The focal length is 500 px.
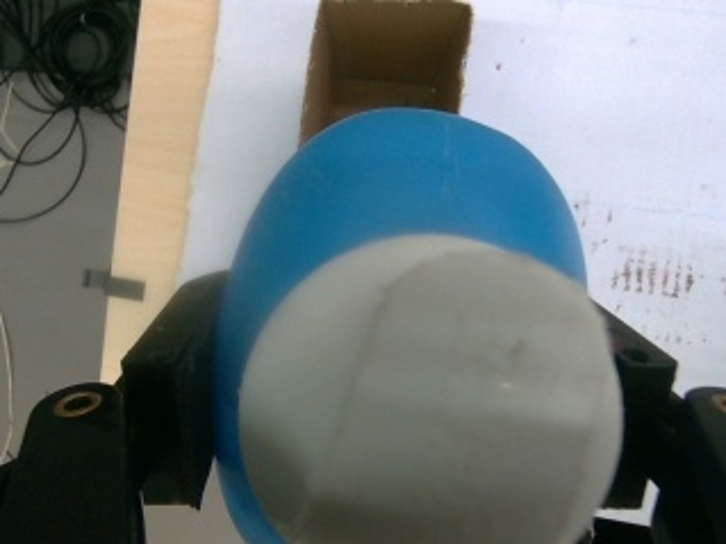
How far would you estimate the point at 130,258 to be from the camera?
50.8cm

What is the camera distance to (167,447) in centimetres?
7.3

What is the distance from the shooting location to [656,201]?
1.571 ft

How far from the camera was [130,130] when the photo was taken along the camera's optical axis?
50.0cm

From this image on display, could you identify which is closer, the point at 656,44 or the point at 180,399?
the point at 180,399

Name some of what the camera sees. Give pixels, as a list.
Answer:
- pale grey cap [431,399]
- bottle [397,180]

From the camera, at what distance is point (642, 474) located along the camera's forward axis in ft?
0.25

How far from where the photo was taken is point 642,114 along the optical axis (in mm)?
475

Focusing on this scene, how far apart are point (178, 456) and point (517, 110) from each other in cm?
47.3

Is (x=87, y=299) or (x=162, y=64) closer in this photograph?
(x=162, y=64)

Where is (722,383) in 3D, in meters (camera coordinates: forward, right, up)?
(0.488, 0.336, -0.105)

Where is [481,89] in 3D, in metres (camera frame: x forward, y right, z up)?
(0.474, 0.110, 0.171)

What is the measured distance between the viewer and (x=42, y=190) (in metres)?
1.15

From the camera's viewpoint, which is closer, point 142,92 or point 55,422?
point 55,422

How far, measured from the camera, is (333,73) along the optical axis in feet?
1.41

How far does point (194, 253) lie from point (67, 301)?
0.89 meters

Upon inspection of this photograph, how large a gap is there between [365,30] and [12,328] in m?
1.24

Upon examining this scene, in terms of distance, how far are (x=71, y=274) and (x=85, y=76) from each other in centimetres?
47.4
